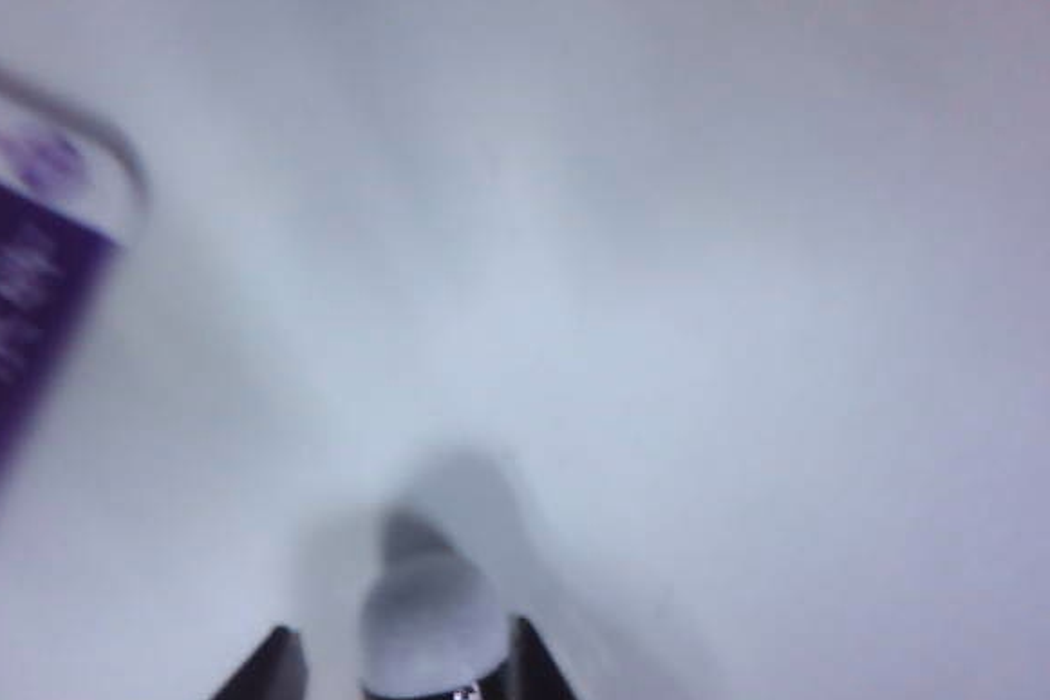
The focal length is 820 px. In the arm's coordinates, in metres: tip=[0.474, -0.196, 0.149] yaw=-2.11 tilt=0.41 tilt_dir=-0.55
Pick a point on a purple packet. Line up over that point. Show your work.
Purple packet: pixel (15, 192)
Spot straight below the gripper: (435, 489)
Gap right in the picture ≈ -0.070 m
Gap up in the picture ≈ 0.053 m
Picture right, in the arm's axes = (cos(yaw), sin(yaw)) = (cos(-2.11), sin(-2.11)) = (-0.513, -0.858)
Picture up, in the arm's axes = (-sin(yaw), cos(yaw)) = (0.858, -0.513)
Move = gap right × picture right + gap up × picture up = -0.070 × (-0.513, -0.858) + 0.053 × (0.858, -0.513) = (0.081, 0.033) m
Goal = tip + move = (0.474, -0.196) + (0.081, 0.033) = (0.555, -0.163) m
Distance to move = √(0.081² + 0.033²) = 0.087 m
Already lined up (within 0.02 m)? 0.087 ≥ 0.02, so no
